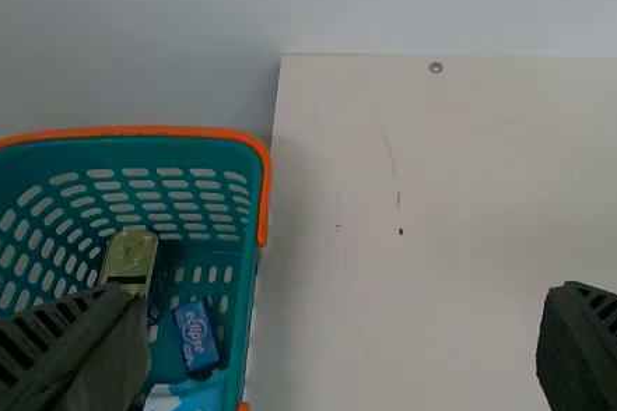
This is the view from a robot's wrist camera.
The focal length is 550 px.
**Question:** Let me know whether the small blue box at (x=189, y=315) exceeds 7.1 cm in width. Reply YES or NO.
**Answer:** NO

**Question:** How far is the small blue box at (x=189, y=315) from where the picture was taken in centimeters?
**Answer:** roughly 58 cm

